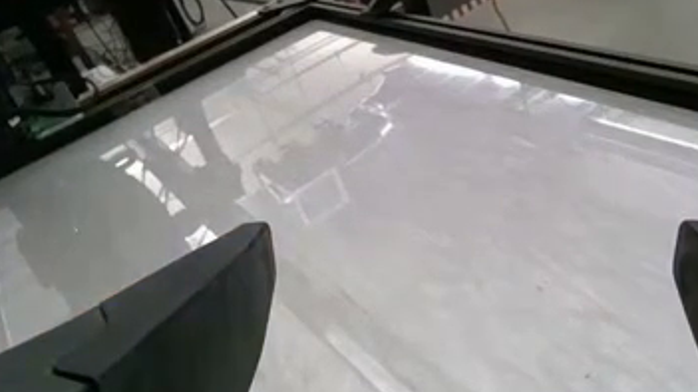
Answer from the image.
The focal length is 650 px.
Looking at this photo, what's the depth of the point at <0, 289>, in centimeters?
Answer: Roughly 50.1 cm.
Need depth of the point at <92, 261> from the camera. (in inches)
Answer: Estimated at 19.1 in.
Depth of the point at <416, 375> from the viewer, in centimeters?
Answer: 29.2 cm.
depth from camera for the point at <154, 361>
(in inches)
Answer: The camera is 2.9 in from the point at <154, 361>.
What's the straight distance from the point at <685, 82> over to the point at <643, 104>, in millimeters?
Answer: Approximately 29 mm.
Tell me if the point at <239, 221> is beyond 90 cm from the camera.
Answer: No.
